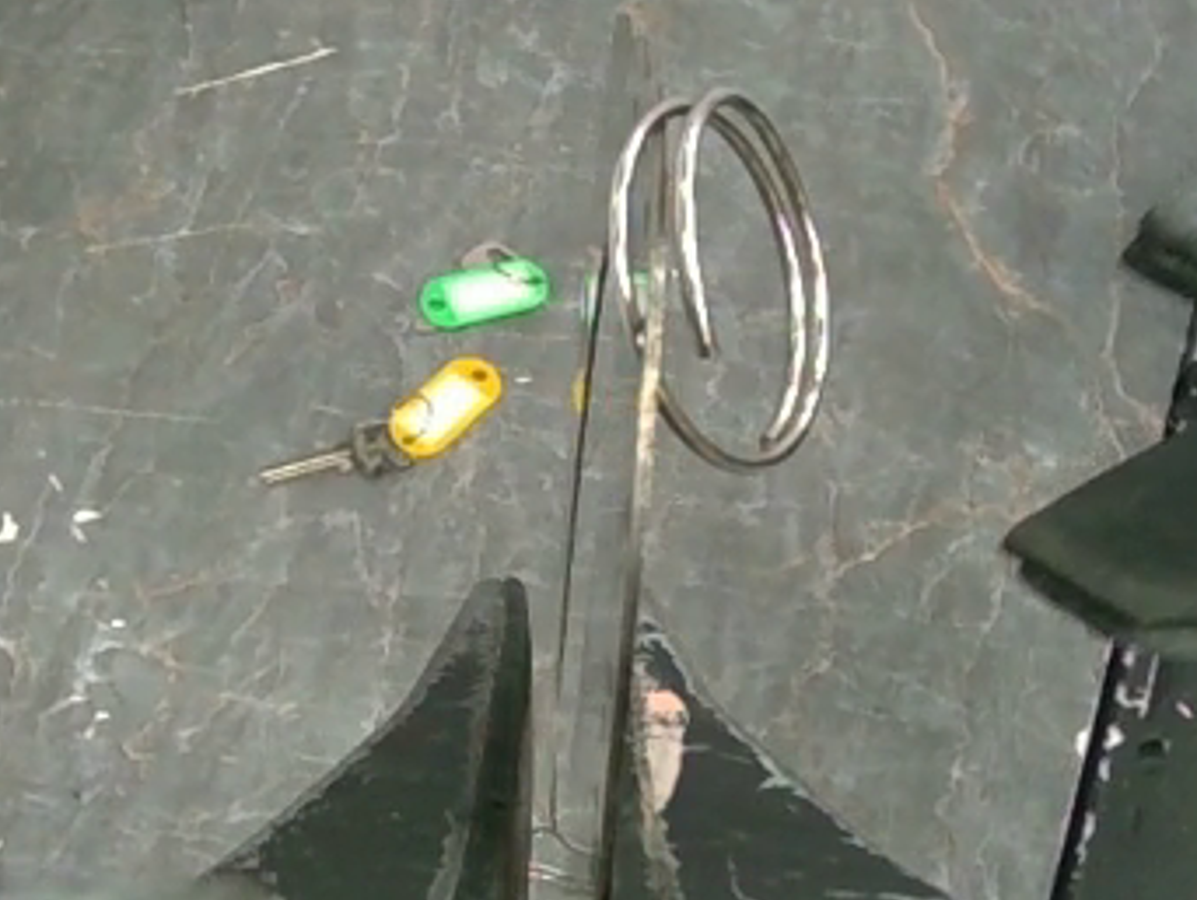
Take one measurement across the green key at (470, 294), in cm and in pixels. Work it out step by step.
True span ≈ 4.7 cm
Edge pixels: (421, 307), (543, 276)
Span in the image = √((543 - 421)² + (307 - 276)²) = 126 px
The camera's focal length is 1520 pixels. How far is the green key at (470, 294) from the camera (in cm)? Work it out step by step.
Distance from the camera = focal length · true span / span in the image = 1520 · 4.7 / 126 = 56.7 cm
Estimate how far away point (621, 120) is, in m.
0.633
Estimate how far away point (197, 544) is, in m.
0.498
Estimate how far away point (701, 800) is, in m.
0.090
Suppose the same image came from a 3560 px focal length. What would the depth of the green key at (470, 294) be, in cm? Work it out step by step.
Distance from the camera = focal length · true span / span in the image = 3560 · 4.7 / 126 = 132.8 cm
